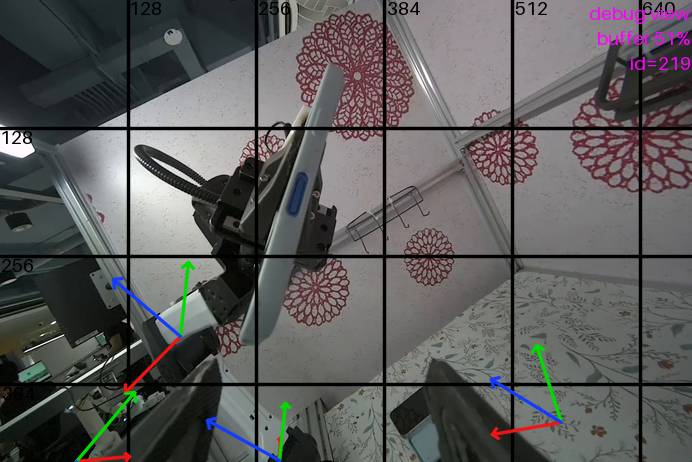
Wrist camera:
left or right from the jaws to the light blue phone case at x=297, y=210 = Left
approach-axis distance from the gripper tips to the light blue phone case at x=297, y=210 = 3.8 cm
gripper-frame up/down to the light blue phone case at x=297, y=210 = 4.5 cm up
